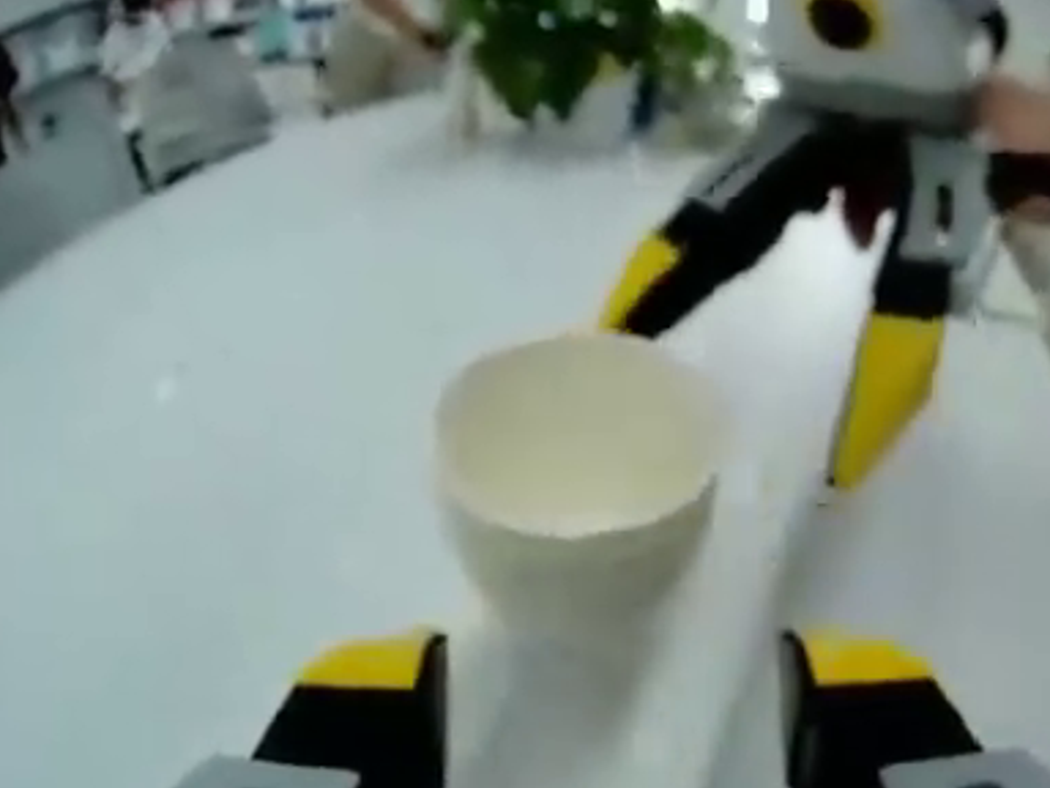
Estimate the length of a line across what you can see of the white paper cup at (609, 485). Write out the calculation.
Real span: about 6.1 cm
Opposite edges: (441, 485), (715, 485)
Span in the image = 715 - 441 = 274 px
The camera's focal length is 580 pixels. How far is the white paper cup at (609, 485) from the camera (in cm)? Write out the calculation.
Depth = focal length * real span / span in the image = 580 * 6.1 / 274 = 12.9 cm
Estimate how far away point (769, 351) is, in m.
0.382
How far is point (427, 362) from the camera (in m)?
0.365
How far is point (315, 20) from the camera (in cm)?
406.2
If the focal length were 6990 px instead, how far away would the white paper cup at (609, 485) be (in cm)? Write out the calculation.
Depth = focal length * real span / span in the image = 6990 * 6.1 / 274 = 155.6 cm
